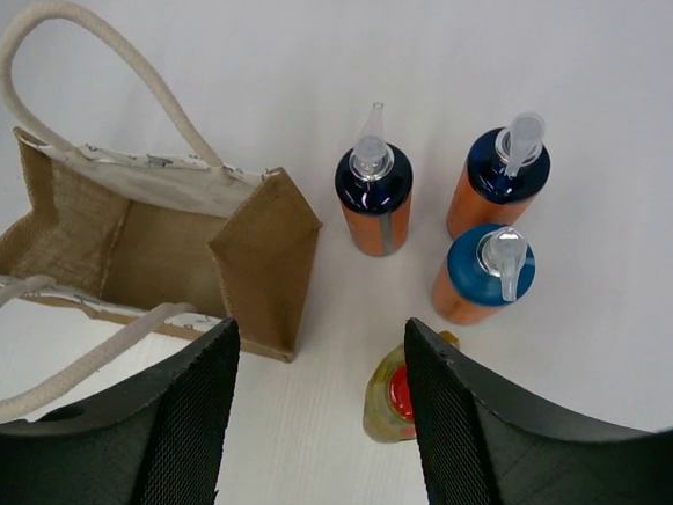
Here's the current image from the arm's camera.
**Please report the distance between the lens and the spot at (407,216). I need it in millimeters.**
about 365 mm

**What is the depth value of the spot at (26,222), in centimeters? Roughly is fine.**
about 32 cm

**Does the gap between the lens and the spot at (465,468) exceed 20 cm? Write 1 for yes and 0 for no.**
0

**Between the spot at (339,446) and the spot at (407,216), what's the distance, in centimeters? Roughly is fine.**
about 21 cm

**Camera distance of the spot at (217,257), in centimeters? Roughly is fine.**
about 30 cm

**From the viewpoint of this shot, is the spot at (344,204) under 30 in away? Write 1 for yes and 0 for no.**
1

